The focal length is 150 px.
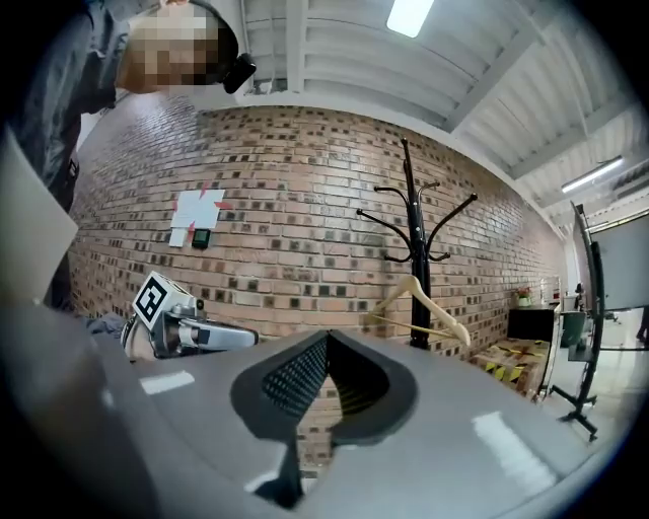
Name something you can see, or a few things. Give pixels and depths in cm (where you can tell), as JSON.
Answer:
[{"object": "hanger", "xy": [418, 308]}, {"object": "rack", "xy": [414, 249], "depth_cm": 44.8}]

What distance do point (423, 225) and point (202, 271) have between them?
91.2 cm

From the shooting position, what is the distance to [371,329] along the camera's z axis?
2.105 feet

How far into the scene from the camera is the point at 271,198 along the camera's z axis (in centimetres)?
68.7

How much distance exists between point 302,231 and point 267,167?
0.413 metres

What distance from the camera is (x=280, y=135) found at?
765 mm

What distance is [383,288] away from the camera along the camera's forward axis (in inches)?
26.80

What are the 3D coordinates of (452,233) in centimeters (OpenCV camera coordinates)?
(78.7, -15.0, 80.0)

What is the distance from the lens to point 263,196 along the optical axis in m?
0.684

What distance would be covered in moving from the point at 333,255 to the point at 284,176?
47.2cm

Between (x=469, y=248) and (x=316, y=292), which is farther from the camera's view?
(x=469, y=248)

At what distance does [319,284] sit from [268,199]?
1.538ft

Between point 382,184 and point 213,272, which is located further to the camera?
point 382,184

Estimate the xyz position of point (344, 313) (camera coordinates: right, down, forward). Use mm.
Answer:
(76, 242, 640)

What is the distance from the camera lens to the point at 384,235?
2.384 ft

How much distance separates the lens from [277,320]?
600 mm

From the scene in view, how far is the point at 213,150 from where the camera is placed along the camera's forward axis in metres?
0.698

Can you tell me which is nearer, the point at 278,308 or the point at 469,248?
the point at 278,308
